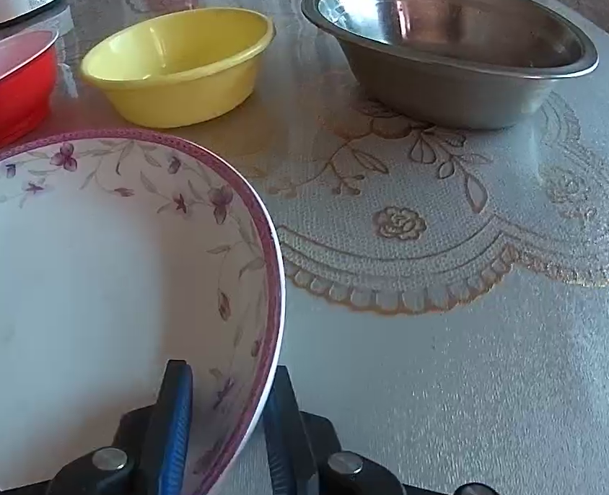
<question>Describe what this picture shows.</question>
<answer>A gripper holds the edge of a white plate with a floral border over a table covered in a shiny patterned tablecloth, with yellow, red and metal bowls behind it.</answer>
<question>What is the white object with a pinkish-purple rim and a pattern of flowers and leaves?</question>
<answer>It is a plate.</answer>
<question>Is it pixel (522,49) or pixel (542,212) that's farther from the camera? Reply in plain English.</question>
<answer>Measured from the camera, the farther of pixel (522,49) and pixel (542,212) is pixel (522,49).</answer>
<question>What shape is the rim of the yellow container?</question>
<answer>Round</answer>
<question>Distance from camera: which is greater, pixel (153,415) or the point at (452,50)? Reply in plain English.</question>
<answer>Of pixel (153,415) and the point at (452,50), the more remote from the camera is the point at (452,50).</answer>
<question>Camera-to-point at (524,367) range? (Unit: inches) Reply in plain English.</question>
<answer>The camera depth at the point at (524,367) is 5.3 inches.</answer>
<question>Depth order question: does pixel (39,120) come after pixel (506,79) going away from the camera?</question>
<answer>yes</answer>
